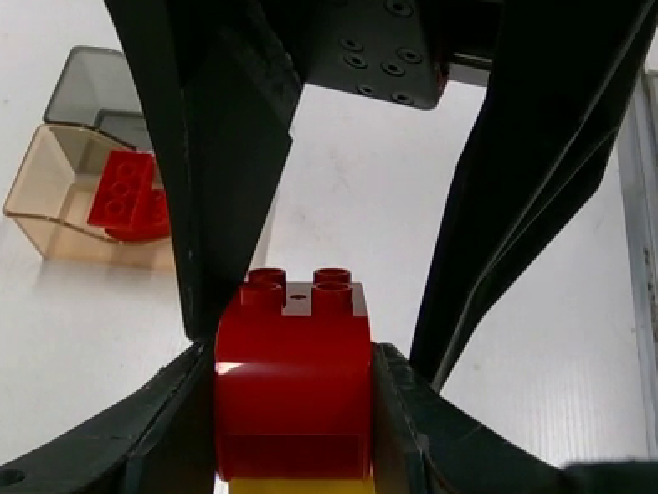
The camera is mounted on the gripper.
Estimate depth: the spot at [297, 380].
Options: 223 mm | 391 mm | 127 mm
127 mm
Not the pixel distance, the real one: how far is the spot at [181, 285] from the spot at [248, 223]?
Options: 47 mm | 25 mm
25 mm
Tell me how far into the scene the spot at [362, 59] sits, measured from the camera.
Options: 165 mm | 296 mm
165 mm
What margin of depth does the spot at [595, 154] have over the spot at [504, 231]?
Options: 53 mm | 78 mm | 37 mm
37 mm
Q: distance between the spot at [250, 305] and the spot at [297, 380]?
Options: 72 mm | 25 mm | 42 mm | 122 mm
25 mm
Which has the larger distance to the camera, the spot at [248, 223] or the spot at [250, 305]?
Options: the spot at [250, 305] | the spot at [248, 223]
the spot at [248, 223]
